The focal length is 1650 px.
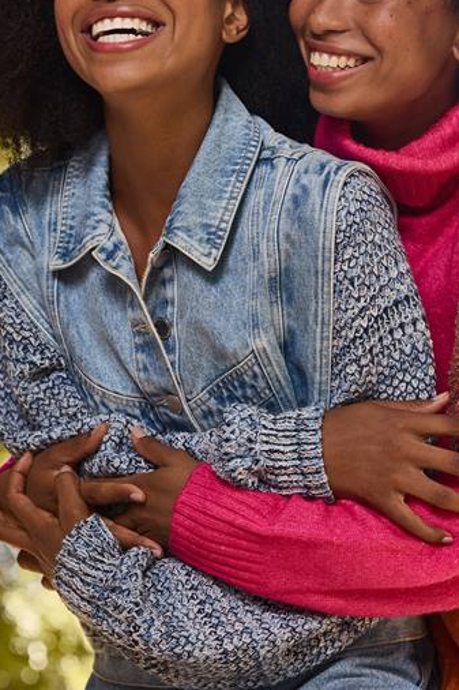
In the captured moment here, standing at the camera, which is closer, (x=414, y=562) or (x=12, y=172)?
(x=414, y=562)

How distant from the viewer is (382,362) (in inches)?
102

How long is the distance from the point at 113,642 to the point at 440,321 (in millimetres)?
744

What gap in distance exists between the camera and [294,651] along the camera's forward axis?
262cm

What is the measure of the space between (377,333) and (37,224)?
2.36 feet

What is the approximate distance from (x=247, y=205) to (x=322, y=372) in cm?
32

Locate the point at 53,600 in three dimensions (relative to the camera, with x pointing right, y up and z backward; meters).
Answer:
(-0.71, -1.03, -6.74)

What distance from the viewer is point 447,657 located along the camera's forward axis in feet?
9.13

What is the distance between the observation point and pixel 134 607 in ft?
8.49

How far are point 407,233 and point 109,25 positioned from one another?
0.62 meters

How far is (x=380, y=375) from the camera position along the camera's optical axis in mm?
2594

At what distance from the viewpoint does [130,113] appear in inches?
112

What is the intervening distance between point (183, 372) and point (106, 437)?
0.55 feet

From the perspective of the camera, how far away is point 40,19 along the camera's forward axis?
3.04m

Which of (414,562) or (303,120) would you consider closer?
(414,562)

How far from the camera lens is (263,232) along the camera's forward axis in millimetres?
2721

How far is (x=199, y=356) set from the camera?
2.76 m

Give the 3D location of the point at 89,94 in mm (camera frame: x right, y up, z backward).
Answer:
(-263, 468, -3077)

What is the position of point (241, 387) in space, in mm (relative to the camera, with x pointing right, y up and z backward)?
(20, -71, -2729)

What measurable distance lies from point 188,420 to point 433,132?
0.63m
